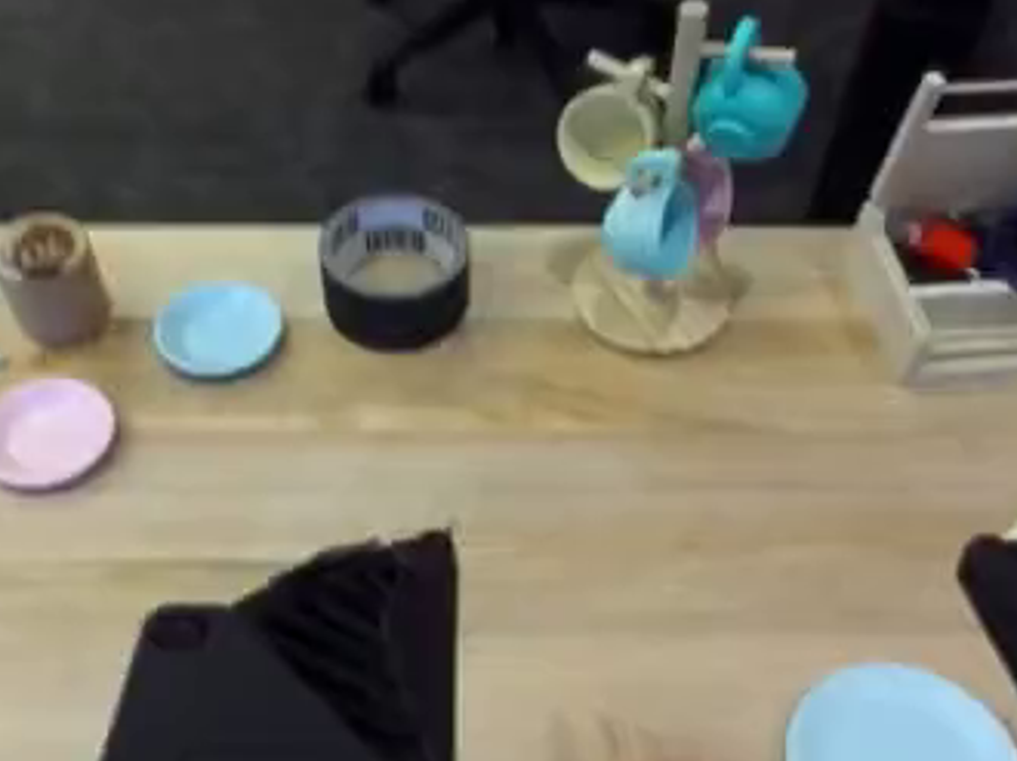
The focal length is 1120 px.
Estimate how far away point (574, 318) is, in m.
0.73
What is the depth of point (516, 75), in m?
2.18
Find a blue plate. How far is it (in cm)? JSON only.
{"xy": [214, 337], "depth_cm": 71.1}
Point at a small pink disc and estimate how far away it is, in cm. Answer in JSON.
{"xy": [44, 432], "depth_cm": 66.3}
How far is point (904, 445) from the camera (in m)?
0.67
